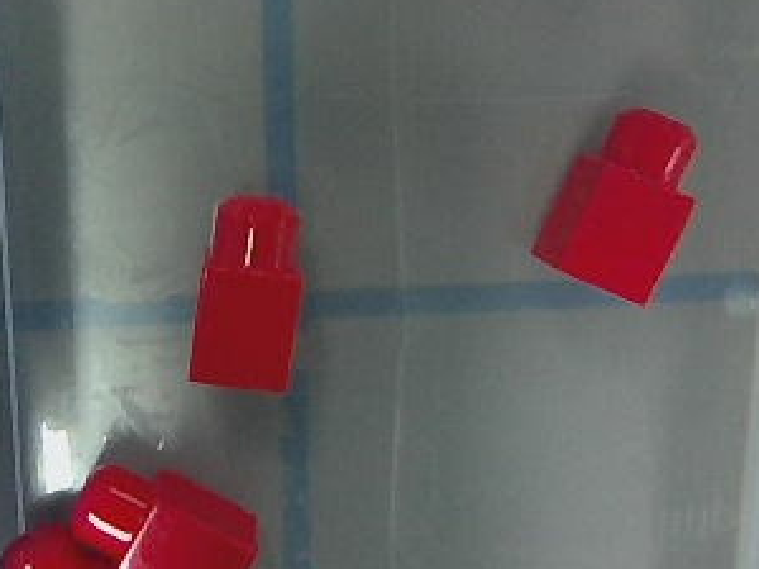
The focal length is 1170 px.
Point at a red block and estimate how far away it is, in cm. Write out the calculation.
Location: (618, 218)
Edges: (587, 281), (668, 118)
Apparent size = sqrt((668 - 587)^2 + (281 - 118)^2) = 182 px
Actual size ≈ 5.6 cm
Depth = focal length * actual size / apparent size = 1170 * 5.6 / 182 = 36.0 cm
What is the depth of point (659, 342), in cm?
39.6
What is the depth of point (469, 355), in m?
0.40
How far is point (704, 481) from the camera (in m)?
0.41
